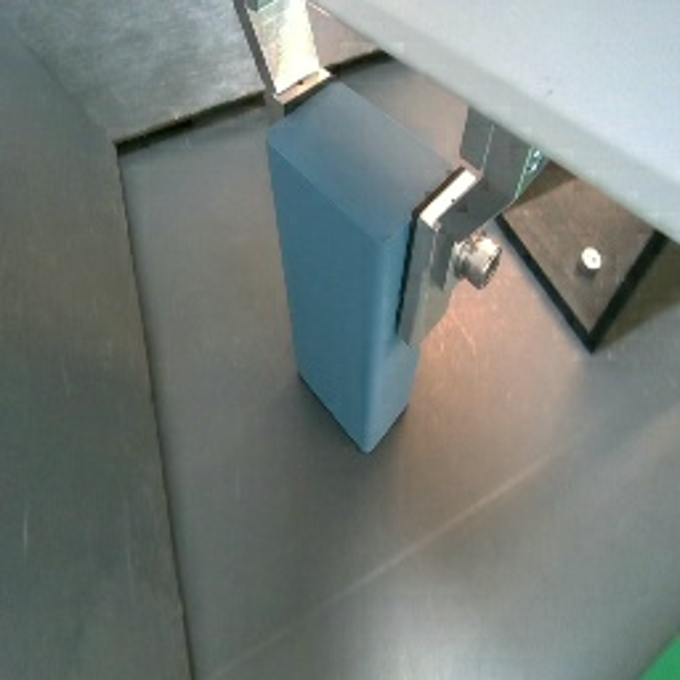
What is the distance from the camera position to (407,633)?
0.158 m

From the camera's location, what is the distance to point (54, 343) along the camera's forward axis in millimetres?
170

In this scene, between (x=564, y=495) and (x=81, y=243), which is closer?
(x=564, y=495)

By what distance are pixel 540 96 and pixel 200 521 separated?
16.9 cm

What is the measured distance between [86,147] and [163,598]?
0.207m

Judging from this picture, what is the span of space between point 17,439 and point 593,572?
0.721ft

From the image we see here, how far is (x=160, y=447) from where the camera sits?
0.632 feet

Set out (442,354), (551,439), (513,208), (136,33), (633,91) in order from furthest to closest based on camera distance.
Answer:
1. (136,33)
2. (513,208)
3. (442,354)
4. (551,439)
5. (633,91)

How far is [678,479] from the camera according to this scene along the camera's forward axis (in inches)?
7.15

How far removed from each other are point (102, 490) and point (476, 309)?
186mm

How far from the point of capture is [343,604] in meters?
0.163

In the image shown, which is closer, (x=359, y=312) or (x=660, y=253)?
(x=359, y=312)

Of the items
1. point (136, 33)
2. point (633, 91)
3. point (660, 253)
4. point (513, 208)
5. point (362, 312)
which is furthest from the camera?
point (136, 33)

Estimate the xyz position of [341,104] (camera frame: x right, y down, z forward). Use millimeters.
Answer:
(3, -58, 134)

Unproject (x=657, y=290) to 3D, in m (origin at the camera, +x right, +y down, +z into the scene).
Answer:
(0.152, -0.018, 0.193)

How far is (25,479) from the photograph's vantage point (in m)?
0.138

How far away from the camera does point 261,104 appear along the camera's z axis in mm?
307

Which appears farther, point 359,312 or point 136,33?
point 136,33

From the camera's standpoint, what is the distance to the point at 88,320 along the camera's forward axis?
189mm

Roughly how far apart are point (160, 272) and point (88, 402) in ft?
0.279

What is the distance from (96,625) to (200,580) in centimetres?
4.2

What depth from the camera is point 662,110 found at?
0.054m

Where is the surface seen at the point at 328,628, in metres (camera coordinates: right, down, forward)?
(-0.002, 0.083, 0.160)
